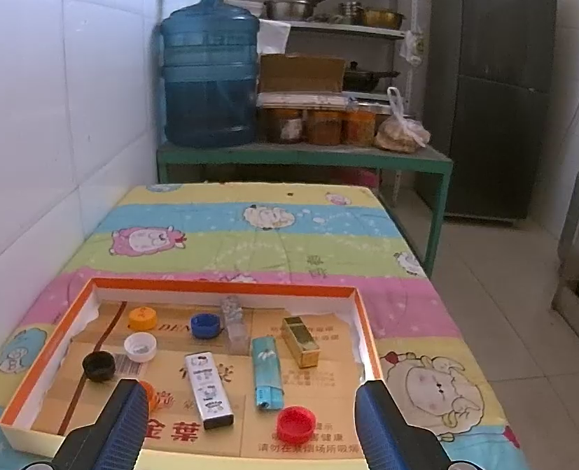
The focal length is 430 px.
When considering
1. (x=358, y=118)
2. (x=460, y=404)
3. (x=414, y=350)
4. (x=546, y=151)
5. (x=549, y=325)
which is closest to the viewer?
(x=460, y=404)

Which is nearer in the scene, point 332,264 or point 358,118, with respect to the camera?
point 332,264

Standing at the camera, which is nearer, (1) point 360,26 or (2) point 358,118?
(2) point 358,118

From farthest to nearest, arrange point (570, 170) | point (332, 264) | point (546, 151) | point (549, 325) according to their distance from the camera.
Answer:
point (546, 151)
point (570, 170)
point (549, 325)
point (332, 264)

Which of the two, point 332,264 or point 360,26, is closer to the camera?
point 332,264

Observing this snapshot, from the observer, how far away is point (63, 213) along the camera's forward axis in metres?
0.564

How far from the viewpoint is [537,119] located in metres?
1.955

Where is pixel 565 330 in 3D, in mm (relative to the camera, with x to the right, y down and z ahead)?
(1022, 321, 1327)

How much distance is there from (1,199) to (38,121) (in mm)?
134

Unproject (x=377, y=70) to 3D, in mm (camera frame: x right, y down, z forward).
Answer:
(493, -914, 2253)

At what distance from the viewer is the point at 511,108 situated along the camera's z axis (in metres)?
1.931

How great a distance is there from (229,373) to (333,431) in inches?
4.25

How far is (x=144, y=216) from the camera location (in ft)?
2.322

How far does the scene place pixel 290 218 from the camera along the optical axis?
71.8cm

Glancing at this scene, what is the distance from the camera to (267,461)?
0.835 feet

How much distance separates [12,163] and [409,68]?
2.002 meters

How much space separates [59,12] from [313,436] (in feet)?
2.025

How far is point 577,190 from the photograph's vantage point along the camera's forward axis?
1.515m

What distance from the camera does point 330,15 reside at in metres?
2.019

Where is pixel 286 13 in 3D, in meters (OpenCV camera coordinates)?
(0.004, -1.110, 1.962)

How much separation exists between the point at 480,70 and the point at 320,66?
3.659 ft

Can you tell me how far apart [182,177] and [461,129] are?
4.656ft

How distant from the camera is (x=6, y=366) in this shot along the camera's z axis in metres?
0.345
